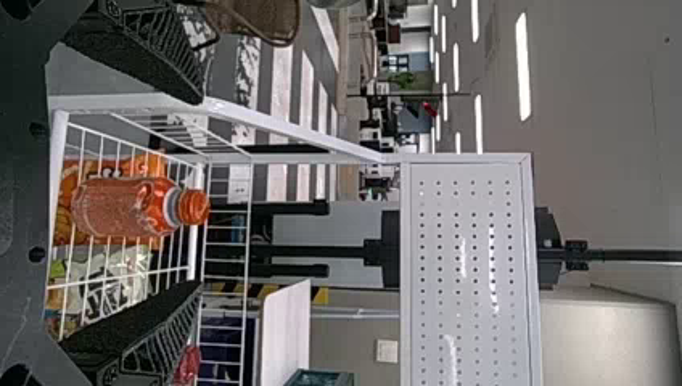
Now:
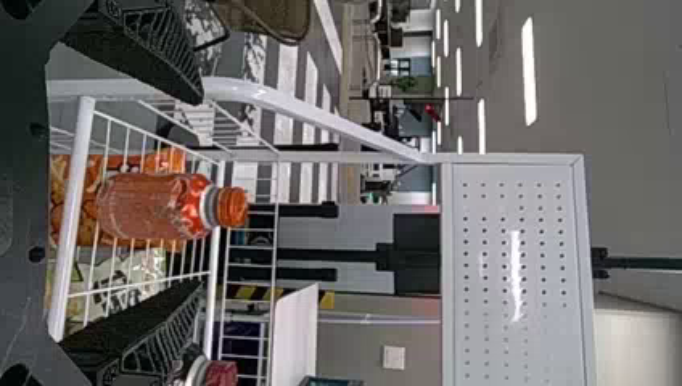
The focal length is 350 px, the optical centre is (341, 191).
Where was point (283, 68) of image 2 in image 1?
[278, 68]
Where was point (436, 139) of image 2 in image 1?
[435, 135]
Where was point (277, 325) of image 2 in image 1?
[268, 320]
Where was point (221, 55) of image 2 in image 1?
[214, 56]
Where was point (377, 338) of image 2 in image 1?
[370, 332]
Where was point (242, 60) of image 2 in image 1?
[235, 60]
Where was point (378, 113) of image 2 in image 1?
[377, 110]
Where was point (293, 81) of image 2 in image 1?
[289, 80]
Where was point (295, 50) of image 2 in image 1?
[289, 50]
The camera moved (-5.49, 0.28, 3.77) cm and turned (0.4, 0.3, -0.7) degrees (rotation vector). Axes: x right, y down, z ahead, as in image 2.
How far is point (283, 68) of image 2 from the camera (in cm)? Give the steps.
Match in image 1: (278, 68)
Lens distortion: small
Without the rotation = (278, 68) rotated by (-0.4, -0.3, 0.7) degrees = (278, 70)
Shift in x = 278 - 283 = -5 px, too small to triangulate
Depth: about 347.7 cm
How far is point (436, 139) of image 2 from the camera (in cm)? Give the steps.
Match in image 1: (435, 135)
Lens distortion: small
Without the rotation = (435, 135) rotated by (-0.4, -0.3, 0.7) degrees = (434, 139)
Shift in x = 434 - 436 = -2 px, too small to triangulate
Depth: about 790.1 cm
